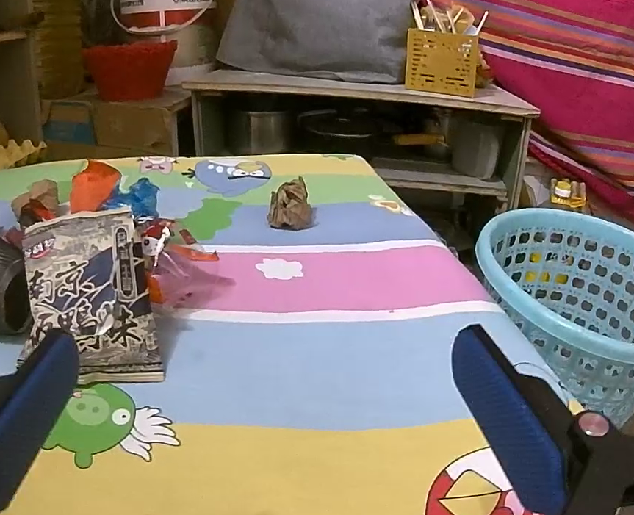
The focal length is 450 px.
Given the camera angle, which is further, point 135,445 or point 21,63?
point 21,63

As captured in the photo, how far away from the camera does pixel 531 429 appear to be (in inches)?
3.04

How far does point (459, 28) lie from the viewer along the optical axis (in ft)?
2.861

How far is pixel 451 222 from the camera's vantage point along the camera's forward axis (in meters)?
1.272

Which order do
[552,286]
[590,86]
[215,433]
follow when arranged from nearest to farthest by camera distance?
[215,433] → [552,286] → [590,86]

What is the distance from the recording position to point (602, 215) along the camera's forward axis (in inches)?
55.02

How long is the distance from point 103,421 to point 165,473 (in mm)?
54

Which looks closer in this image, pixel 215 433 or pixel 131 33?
pixel 215 433

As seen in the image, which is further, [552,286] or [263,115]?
[263,115]

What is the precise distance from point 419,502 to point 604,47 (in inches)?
55.22

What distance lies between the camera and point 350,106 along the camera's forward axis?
1072 millimetres

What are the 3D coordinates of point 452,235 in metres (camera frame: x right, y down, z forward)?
(0.379, -0.054, 1.230)

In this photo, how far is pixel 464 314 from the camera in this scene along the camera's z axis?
340mm

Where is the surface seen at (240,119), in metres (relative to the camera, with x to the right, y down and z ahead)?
(-0.185, -0.337, 1.061)

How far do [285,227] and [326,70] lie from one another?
2.161ft

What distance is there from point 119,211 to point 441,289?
0.261m

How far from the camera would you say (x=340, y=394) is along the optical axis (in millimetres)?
270

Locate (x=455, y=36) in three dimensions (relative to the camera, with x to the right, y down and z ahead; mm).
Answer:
(304, -452, 841)

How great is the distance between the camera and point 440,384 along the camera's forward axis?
276mm

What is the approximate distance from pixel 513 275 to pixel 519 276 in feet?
0.034

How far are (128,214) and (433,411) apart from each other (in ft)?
0.797

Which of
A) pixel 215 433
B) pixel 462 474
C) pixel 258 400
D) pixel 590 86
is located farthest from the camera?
pixel 590 86

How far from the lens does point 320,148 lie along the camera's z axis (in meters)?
1.052
